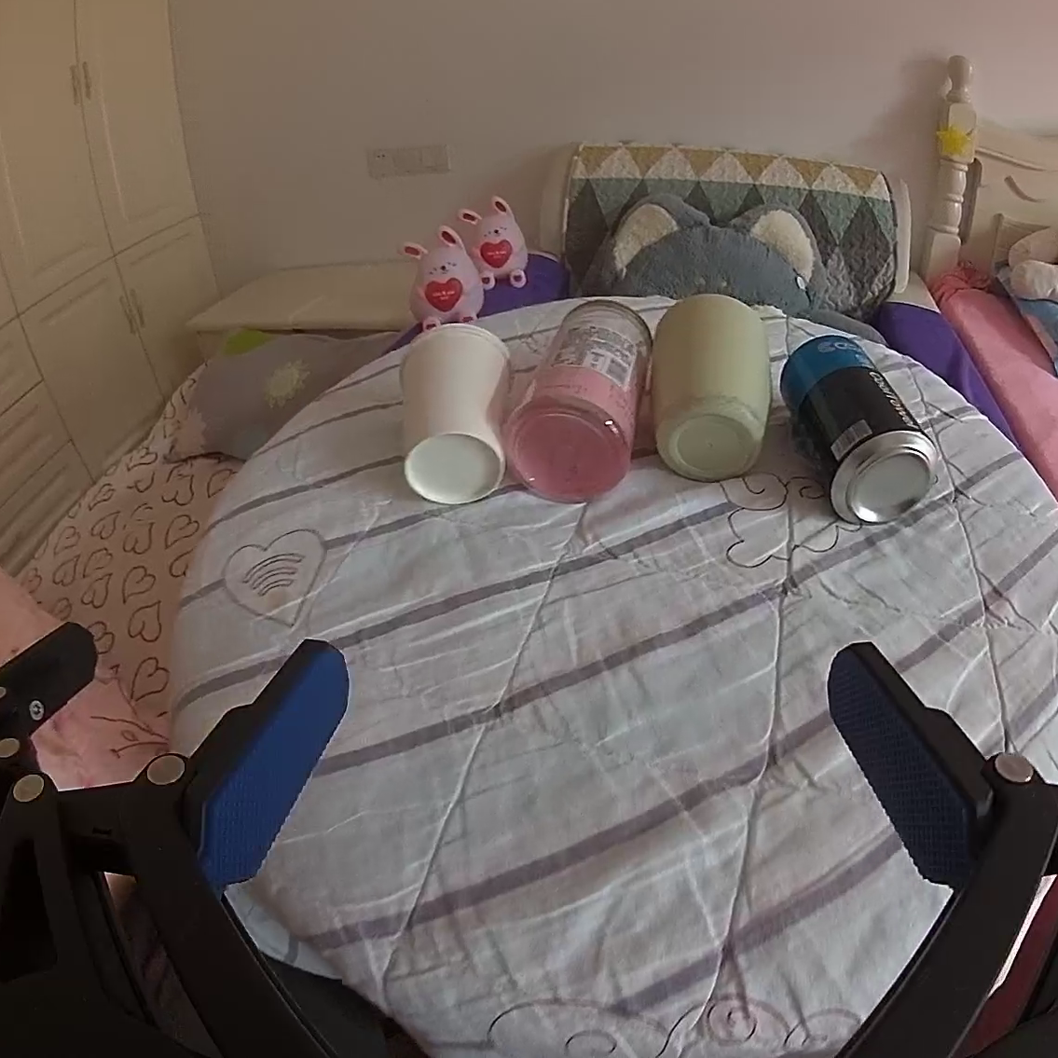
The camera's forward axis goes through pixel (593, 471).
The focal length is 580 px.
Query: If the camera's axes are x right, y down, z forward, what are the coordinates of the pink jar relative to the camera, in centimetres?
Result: -0.1, -3.6, 28.9
